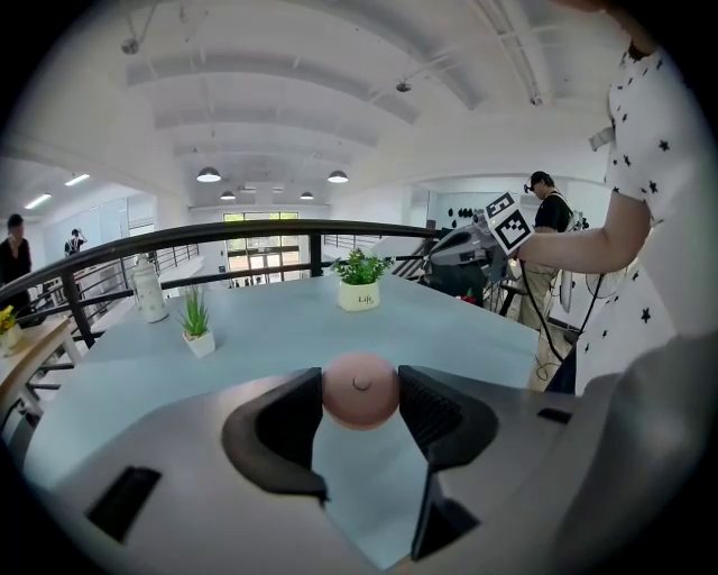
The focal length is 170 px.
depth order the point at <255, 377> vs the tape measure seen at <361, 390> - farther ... The point at <255, 377>
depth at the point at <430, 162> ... 3.2 m
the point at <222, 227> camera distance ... 0.6 m
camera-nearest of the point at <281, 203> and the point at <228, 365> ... The point at <228, 365>
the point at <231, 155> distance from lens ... 3.2 m
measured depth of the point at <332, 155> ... 4.2 m
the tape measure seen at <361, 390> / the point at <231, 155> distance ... 6.0 m
